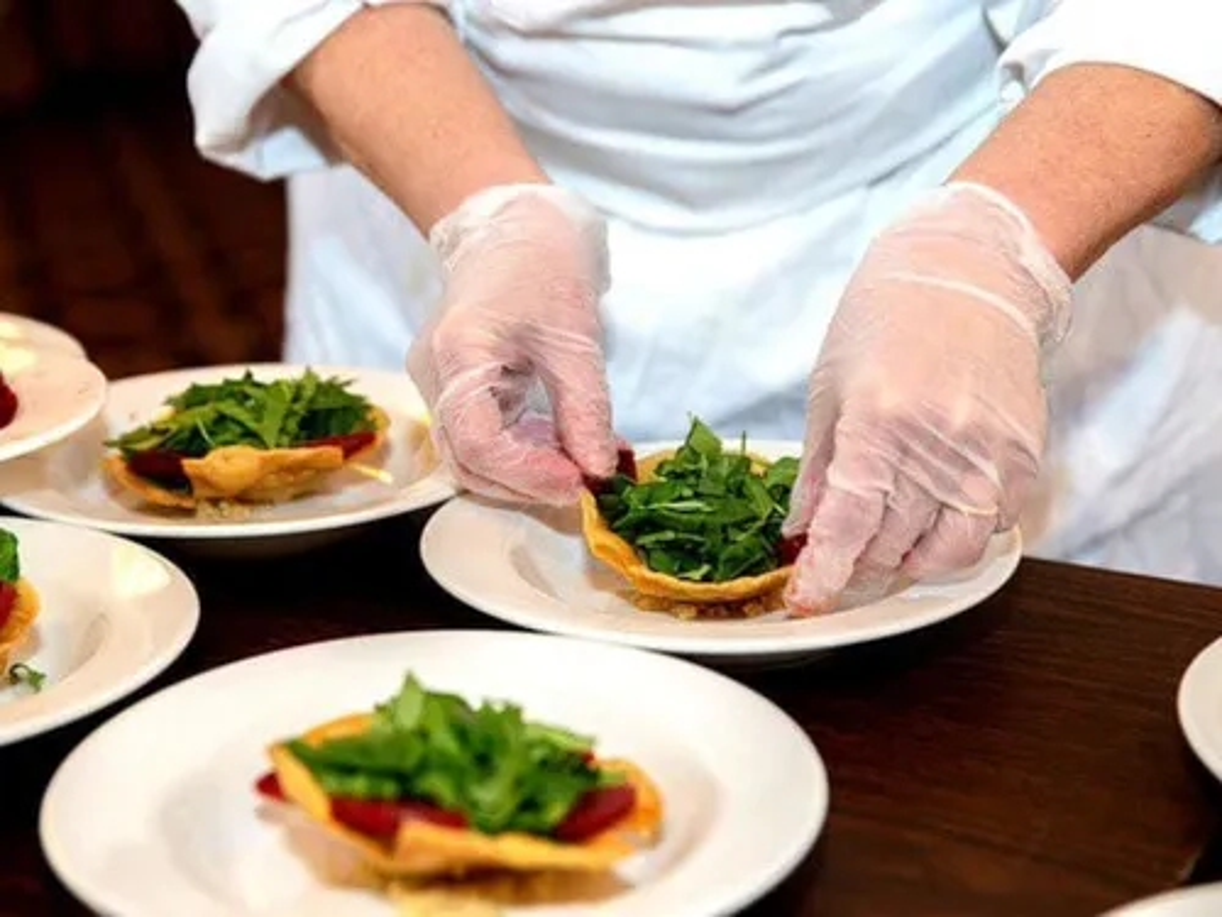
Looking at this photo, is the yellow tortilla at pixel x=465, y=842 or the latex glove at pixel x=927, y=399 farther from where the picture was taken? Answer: The latex glove.
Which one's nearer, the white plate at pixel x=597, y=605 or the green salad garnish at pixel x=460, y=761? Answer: The green salad garnish.
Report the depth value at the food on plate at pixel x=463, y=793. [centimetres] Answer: Approximately 106.1 cm.
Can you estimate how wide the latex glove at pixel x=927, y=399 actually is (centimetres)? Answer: Approximately 9.4 cm.
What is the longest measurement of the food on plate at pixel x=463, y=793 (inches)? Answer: Approximately 5.0 in.
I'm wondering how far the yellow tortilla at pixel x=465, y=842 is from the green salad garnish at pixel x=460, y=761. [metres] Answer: Approximately 0.042 m.
